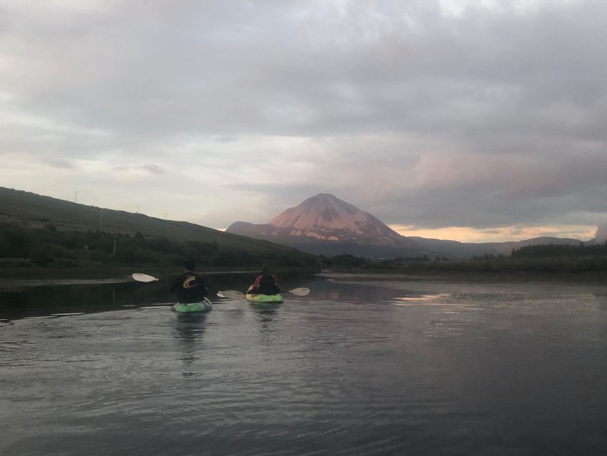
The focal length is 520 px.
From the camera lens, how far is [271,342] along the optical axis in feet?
51.8

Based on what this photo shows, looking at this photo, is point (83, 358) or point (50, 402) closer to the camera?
point (50, 402)

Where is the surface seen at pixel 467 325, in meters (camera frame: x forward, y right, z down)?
(19.64, 6.19, 3.70)

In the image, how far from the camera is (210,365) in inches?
482

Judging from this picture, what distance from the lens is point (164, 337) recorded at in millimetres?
16469

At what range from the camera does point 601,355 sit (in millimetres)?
13594

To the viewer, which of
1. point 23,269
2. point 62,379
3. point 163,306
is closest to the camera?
point 62,379

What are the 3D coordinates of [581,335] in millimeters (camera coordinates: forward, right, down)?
(16984, 9079, 3503)

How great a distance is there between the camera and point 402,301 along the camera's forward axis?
30719mm

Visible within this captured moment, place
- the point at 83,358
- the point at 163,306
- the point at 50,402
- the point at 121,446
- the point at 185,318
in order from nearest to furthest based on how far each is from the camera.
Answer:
the point at 121,446
the point at 50,402
the point at 83,358
the point at 185,318
the point at 163,306

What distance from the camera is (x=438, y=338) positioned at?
16.5 meters

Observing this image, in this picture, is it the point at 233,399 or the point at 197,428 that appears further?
the point at 233,399

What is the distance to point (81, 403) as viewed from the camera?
905 centimetres

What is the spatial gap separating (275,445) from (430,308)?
68.3 feet

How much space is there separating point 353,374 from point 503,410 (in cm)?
346

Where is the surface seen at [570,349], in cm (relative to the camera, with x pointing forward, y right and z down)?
(1445, 743, 338)

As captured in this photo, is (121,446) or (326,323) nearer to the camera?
(121,446)

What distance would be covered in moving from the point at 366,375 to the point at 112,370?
18.6 ft

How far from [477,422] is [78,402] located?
677 cm

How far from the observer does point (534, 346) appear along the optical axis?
49.0 feet

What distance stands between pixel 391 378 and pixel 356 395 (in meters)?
1.59

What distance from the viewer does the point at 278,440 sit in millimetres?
7371

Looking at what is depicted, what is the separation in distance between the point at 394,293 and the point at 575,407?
30.2 m
